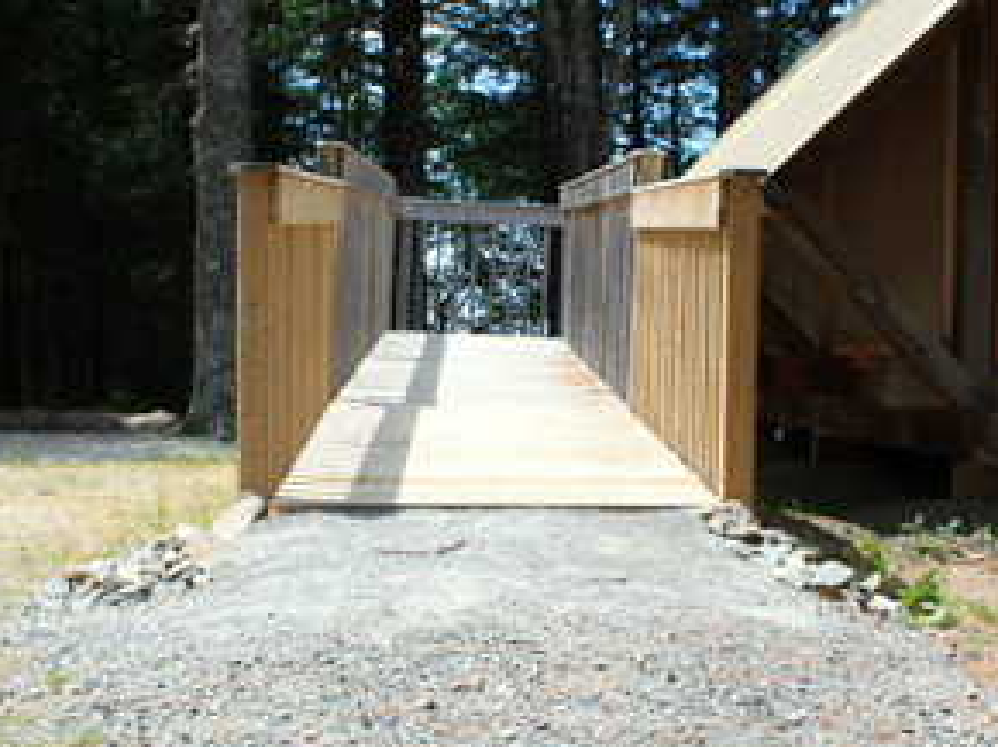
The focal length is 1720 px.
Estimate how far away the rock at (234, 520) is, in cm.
631.2
